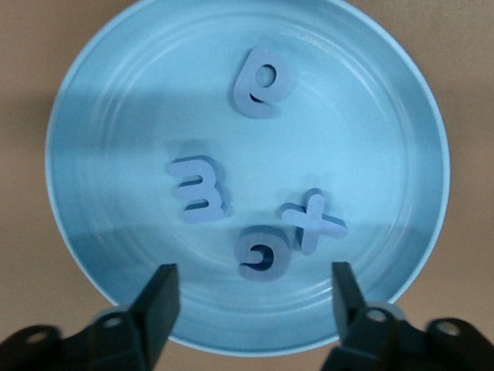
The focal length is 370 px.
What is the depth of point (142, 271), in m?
0.210
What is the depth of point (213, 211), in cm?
20.2
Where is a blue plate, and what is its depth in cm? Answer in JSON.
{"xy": [148, 102], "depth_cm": 19.1}
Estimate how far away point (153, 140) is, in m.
0.197
